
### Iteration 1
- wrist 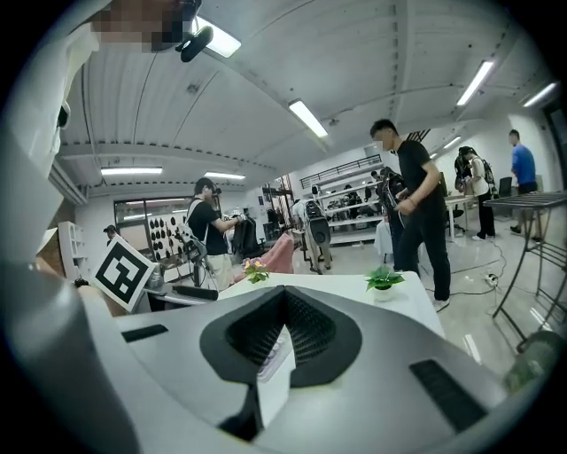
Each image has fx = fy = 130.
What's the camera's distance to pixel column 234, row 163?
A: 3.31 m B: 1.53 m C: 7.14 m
A

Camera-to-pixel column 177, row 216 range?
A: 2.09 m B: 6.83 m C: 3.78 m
C

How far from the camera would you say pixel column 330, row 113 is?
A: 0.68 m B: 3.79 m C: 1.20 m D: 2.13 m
D


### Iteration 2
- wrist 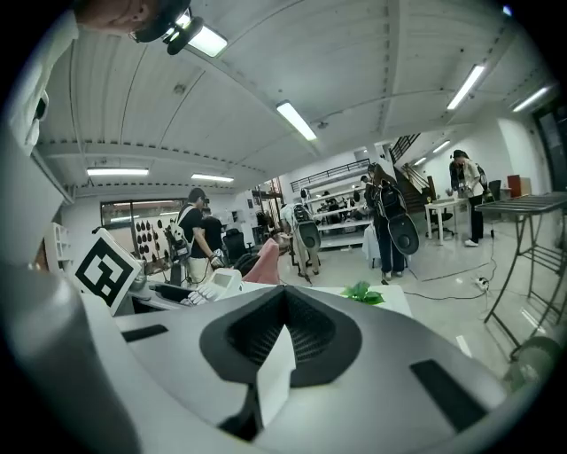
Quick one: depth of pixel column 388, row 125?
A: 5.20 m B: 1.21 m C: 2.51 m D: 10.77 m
C

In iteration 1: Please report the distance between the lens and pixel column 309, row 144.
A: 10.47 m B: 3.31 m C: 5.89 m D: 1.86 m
B

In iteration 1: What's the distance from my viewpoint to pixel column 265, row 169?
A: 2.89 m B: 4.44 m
B

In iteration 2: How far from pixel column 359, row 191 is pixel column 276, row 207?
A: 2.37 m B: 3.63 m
B

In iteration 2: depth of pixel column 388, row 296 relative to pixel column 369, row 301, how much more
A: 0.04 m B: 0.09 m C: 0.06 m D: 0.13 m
C

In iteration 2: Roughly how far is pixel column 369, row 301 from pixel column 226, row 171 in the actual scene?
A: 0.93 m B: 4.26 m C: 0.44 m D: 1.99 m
B

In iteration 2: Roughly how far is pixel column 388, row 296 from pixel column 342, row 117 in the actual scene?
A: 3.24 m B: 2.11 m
A

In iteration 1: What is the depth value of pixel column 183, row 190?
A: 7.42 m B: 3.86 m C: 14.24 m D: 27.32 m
B

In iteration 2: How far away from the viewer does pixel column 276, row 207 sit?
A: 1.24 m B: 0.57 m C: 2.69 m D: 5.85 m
D

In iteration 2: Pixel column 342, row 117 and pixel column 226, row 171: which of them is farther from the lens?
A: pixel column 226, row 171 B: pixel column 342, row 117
A

